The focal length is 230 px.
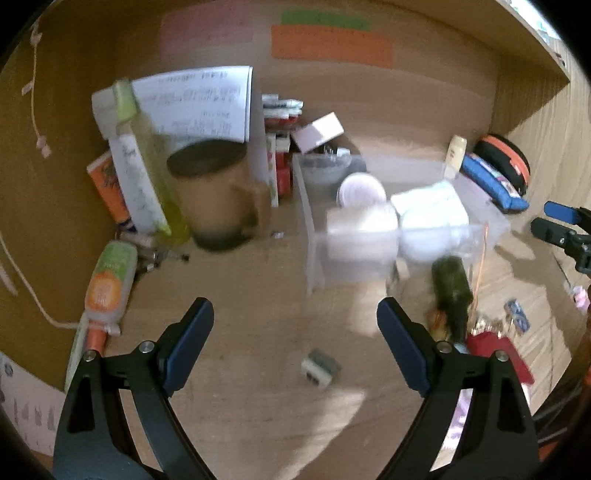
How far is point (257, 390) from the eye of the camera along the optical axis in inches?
5.93

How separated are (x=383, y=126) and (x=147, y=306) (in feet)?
1.538

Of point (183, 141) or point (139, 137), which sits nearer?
point (139, 137)

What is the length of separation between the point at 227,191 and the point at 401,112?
0.362 m

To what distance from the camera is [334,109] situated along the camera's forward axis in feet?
1.126

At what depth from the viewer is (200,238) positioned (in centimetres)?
24.9

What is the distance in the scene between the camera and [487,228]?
0.182 metres

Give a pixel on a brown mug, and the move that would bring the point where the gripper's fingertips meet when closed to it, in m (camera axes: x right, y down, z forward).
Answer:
(214, 195), offset (-0.078, -0.077, 0.076)

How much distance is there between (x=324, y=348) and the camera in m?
0.178

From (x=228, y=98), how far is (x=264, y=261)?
17.4 cm

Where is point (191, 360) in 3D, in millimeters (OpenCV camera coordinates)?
(-42, 48, 74)

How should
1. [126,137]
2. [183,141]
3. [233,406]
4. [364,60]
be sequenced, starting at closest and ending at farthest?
1. [233,406]
2. [126,137]
3. [183,141]
4. [364,60]

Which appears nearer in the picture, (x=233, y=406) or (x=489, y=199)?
(x=233, y=406)

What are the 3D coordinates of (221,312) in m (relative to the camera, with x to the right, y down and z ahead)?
(-0.073, 0.071, 0.205)

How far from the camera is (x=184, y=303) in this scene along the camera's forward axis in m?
0.210

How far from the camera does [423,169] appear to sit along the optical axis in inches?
11.98

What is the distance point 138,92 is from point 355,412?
34.8 centimetres

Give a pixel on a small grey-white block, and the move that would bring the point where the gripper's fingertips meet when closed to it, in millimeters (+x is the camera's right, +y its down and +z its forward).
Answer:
[319, 369], offset (16, 55, 7)

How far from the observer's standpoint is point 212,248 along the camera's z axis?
25.7cm
